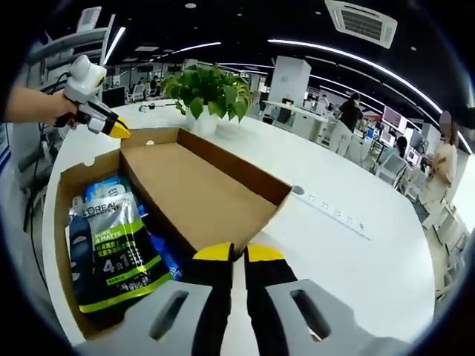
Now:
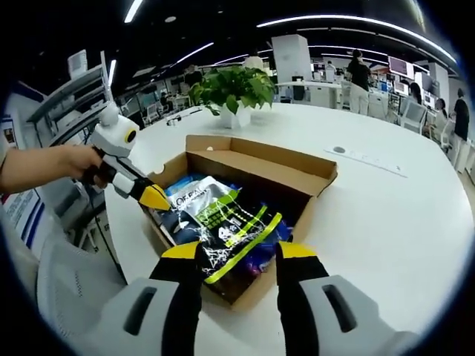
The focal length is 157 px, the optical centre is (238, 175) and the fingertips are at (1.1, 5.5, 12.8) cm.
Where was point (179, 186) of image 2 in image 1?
[105, 185]
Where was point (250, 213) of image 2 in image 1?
[141, 258]
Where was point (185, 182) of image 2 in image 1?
[112, 182]
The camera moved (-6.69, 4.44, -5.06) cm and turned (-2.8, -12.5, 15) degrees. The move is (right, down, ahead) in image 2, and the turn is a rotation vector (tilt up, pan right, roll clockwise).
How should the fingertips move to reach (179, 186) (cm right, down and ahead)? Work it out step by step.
In image 1: (105, 185)
Lens distortion: too large to triangulate
Estimated depth ≈ 33.1 cm
Right of the camera ≈ -13.1 cm
Down from the camera ≈ 2.5 cm
From the fingertips = (right, down, depth) - fingertips = (-13.1, 2.5, 33.1) - (1.1, 5.5, 12.8) = (-14.2, -3.0, 20.3) cm
Would closing now pinch that exact spot? no
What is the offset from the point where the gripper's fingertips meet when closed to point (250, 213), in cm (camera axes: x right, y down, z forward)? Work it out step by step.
In image 1: (141, 258)
Lens distortion: too large to triangulate
Estimated depth ≈ 19.8 cm
Right of the camera ≈ 1.6 cm
Down from the camera ≈ 5.0 cm
From the fingertips = (right, down, depth) - fingertips = (1.6, 5.0, 19.8) - (1.1, 5.5, 12.8) = (0.5, -0.5, 7.0) cm
Would closing now pinch that exact spot? no
